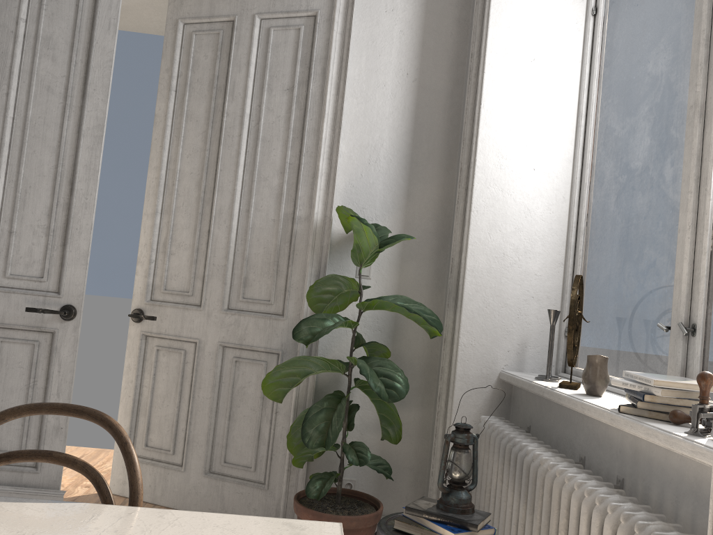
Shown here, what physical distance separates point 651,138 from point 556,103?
0.67 m

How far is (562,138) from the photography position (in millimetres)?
2861

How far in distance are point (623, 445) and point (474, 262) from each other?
45.9 inches

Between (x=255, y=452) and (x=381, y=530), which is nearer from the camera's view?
(x=381, y=530)

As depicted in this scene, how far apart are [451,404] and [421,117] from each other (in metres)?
1.46

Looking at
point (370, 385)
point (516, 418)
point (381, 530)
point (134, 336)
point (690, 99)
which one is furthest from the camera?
point (134, 336)

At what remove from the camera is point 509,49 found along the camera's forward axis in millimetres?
2861

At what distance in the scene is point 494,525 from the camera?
2.31 meters

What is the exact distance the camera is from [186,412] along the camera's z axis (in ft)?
10.8

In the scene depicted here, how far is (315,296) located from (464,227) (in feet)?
2.55

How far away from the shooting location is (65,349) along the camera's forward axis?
303 cm

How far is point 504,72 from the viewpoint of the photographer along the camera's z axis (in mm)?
2855

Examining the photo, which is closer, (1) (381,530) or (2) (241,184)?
(1) (381,530)

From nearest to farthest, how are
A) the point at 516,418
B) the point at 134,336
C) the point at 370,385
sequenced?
the point at 370,385, the point at 516,418, the point at 134,336

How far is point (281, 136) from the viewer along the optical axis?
3.25 metres

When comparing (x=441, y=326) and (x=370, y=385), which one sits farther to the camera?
(x=441, y=326)

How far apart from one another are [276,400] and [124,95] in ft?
138

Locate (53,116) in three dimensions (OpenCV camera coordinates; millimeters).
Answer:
(-1520, -782, 3094)

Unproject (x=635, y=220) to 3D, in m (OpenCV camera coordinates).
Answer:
(1.06, -0.20, 2.34)

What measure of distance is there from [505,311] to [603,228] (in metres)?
0.55

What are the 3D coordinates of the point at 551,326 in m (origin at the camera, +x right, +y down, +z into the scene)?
(0.79, 0.22, 2.51)

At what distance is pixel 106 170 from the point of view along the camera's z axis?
4145cm

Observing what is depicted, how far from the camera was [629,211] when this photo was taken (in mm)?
2395
